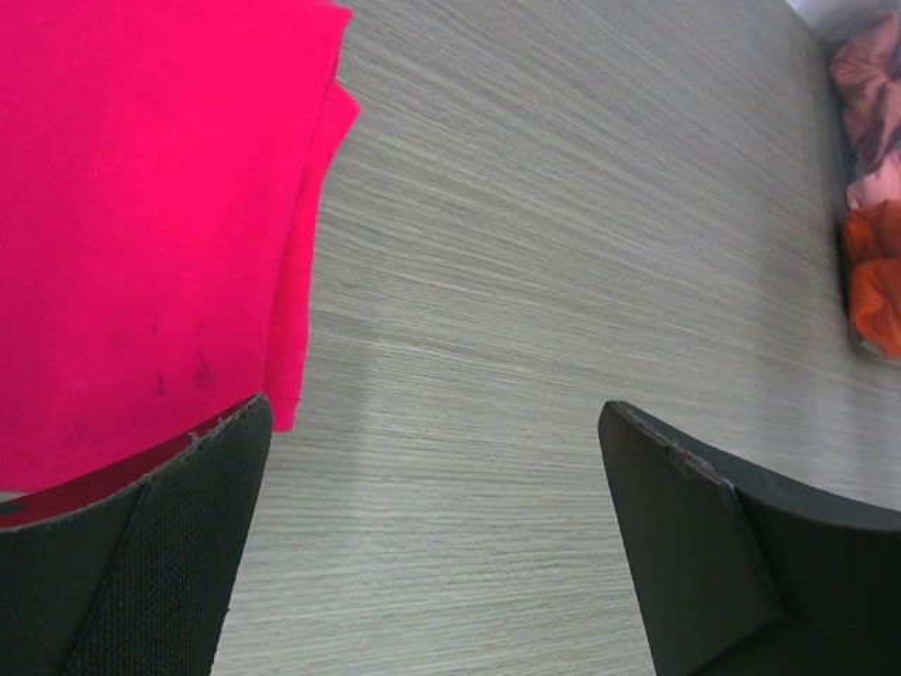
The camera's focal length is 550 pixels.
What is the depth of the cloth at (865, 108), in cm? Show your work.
Physical span ≈ 14.7 cm
Endpoints: (865, 31), (865, 168)
Span in pixels = 168 − 31 = 137 px
Distance = focal length × physical span ÷ span in pixels = 550 × 14.7 ÷ 137 = 59.0 cm
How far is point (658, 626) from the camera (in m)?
0.112
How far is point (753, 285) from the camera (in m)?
0.470
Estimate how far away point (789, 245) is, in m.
0.520
